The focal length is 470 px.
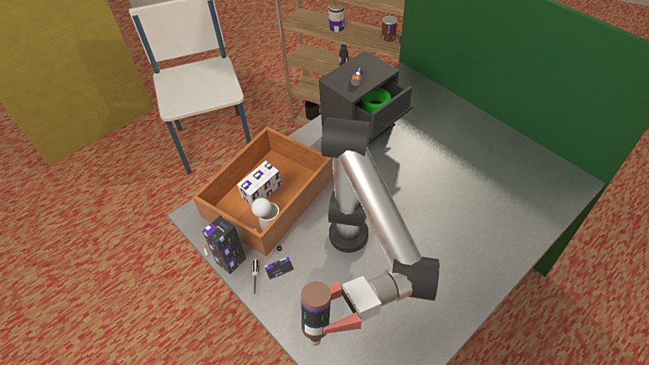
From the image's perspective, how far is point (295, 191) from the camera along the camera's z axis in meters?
1.772

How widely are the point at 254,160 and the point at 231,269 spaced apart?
46.3 cm

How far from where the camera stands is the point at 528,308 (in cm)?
221.8

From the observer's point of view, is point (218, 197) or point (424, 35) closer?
point (218, 197)

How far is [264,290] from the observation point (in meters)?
1.535

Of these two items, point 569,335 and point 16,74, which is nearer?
point 569,335

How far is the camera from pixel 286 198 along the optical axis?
1.753m

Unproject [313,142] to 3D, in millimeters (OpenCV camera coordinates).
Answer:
(-45, -162, 1926)

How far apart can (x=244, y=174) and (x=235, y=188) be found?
66 mm

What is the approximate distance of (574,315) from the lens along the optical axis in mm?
2186

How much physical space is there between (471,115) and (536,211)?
20.25 inches

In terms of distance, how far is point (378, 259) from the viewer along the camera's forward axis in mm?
1582

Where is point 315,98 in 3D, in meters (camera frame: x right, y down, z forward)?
(-0.056, -0.505, 2.835)

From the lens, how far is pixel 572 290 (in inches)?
89.00

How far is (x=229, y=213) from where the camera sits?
172.2 cm

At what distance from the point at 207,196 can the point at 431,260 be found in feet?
2.827

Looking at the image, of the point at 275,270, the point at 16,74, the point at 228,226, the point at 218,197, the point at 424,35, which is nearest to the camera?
the point at 228,226
